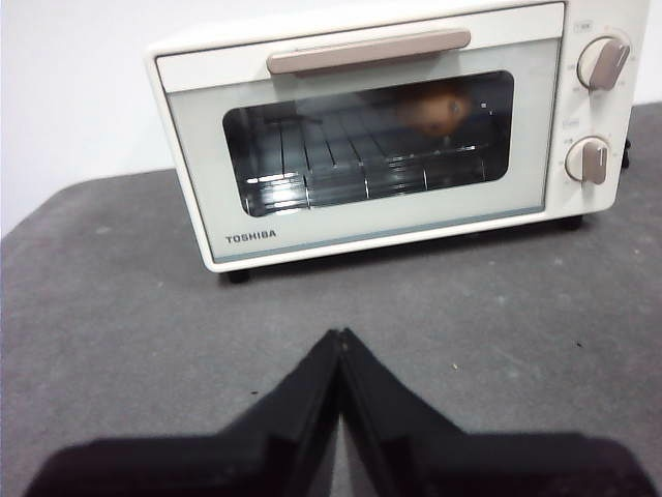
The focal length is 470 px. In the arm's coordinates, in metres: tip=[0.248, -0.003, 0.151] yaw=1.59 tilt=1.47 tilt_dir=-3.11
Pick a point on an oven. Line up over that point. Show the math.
Oven: at (361, 228)
Going straight down, the gripper lands: below the image
Error right in the image ≈ 0.010 m
Error up in the image ≈ 0.271 m
Image right, in the arm's axes = (cos(yaw), sin(yaw)) = (cos(1.59), sin(1.59)) = (-0.019, 1.000)
Image up, in the arm's axes = (-sin(yaw), cos(yaw)) = (-1.000, -0.019)
Move = error right · image right + error up · image up = 0.010 · (-0.019, 1.000) + 0.271 · (-1.000, -0.019) = (-0.271, 0.005) m
Goal = tip + move = (0.248, -0.003) + (-0.271, 0.005) = (-0.023, 0.002) m
Distance to move = √((-0.271)² + 0.005²) = 0.271 m
Lined up to begin with (within 0.02 m)? 0.271 ≥ 0.02, so no
